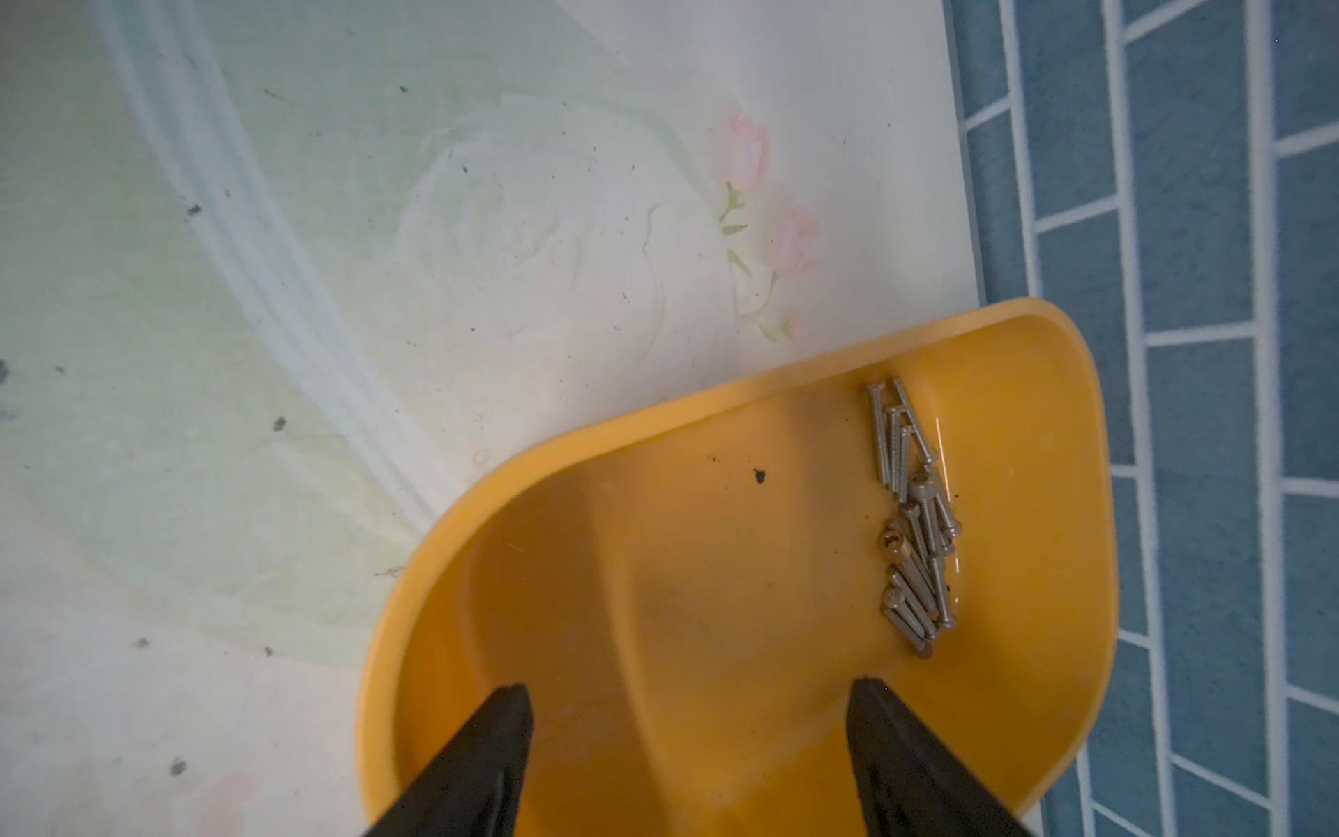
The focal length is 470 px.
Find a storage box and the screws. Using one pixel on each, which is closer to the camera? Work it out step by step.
Storage box: at (725, 615), depth ≈ 18.7 cm
Screws: at (916, 521), depth ≈ 22.1 cm
Compare the depths: 18.7 < 22.1
Closer: storage box
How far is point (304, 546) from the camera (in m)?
0.128
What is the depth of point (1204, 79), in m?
0.191
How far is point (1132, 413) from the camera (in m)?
0.232
